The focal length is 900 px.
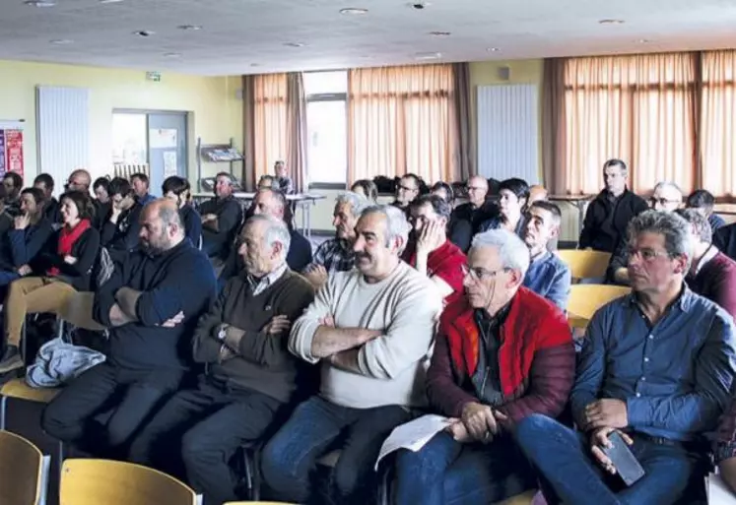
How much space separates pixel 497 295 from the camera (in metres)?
3.17

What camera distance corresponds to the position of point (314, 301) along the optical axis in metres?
3.62

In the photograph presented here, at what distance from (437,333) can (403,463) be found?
21.3 inches

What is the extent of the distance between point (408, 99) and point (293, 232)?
8384 mm

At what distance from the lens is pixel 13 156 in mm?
12469

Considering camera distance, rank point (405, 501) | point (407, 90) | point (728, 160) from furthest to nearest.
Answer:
point (407, 90) → point (728, 160) → point (405, 501)

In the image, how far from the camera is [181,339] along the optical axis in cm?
411

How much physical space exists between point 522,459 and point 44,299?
9.55 ft

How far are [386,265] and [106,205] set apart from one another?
579 cm

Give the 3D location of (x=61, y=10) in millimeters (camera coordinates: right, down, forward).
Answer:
(-2658, -2103, 7777)

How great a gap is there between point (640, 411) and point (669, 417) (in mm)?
89

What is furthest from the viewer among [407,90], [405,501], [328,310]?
[407,90]

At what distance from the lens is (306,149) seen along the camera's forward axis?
1507 centimetres

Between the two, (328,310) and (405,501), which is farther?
(328,310)

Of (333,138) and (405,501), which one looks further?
(333,138)

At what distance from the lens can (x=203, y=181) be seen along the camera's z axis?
15.3 m

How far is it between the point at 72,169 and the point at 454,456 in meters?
11.4

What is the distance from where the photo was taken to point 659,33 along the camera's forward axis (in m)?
9.77

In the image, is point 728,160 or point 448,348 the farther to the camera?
point 728,160

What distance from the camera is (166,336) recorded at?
13.4ft

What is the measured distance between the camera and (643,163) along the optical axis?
40.1 ft

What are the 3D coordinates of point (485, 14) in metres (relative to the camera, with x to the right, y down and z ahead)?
(1.07, -2.18, 8.18)

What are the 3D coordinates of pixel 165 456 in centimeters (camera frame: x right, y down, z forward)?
(-84, 84, 370)
